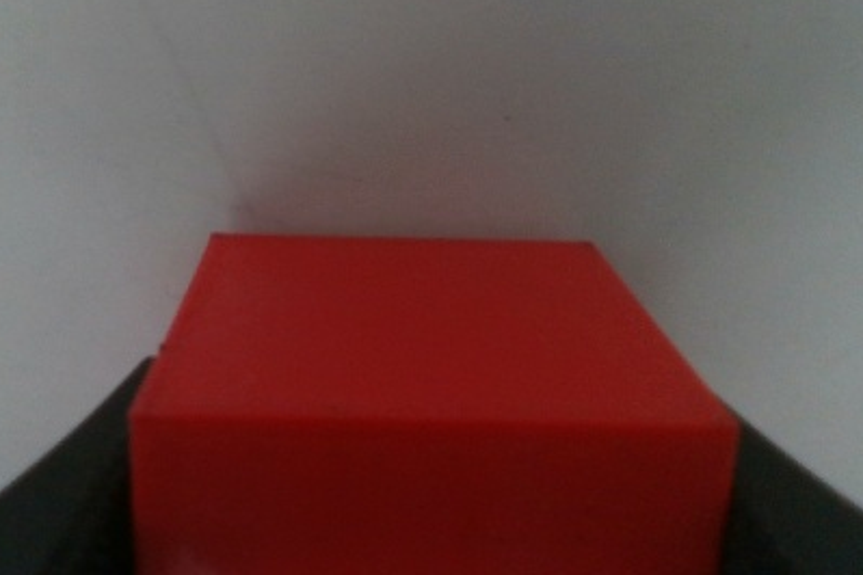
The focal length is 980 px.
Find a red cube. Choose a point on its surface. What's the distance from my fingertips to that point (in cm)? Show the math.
Where the fingertips would meet: pixel (391, 454), depth ≈ 11.9 cm
Red cube: pixel (425, 409), depth ≈ 8.3 cm
Ahead = object depth − fingertip depth = 8.3 − 11.9 = -3.6 cm
Right of the fingertips ≈ 0.1 cm
Down from the fingertips ≈ -1.3 cm
Distance = √(ahead² + right² + down²) = √((-3.6)² + 0.1² + (-1.3)²) = 3.8 cm
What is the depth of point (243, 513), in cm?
8.3
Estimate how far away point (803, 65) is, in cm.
12.5
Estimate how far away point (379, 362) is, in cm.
9.1
